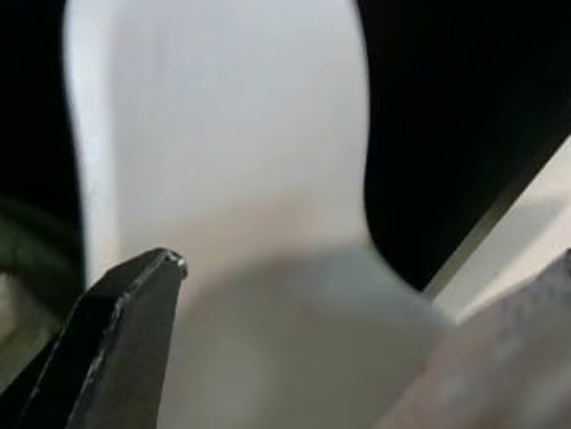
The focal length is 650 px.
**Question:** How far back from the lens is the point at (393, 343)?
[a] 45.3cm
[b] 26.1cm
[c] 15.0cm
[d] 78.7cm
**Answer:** [d]

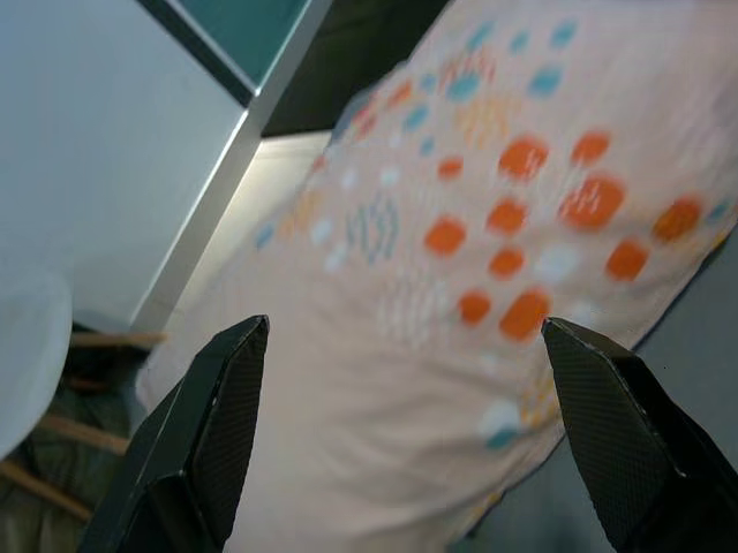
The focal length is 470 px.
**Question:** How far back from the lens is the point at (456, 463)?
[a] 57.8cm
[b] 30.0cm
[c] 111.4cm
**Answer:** [b]

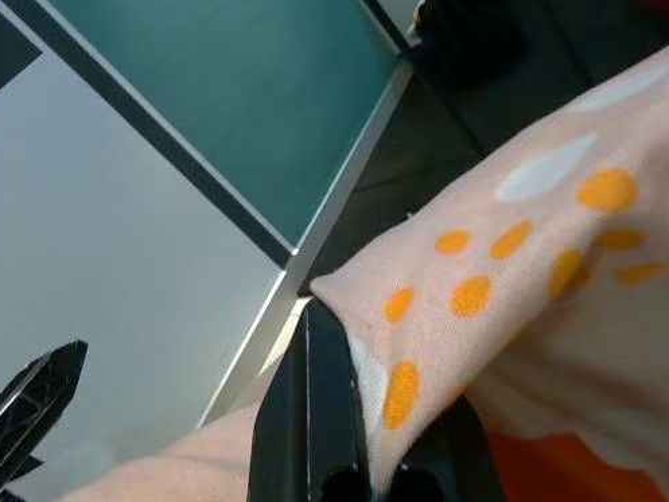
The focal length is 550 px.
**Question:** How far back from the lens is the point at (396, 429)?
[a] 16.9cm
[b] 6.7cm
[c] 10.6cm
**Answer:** [b]

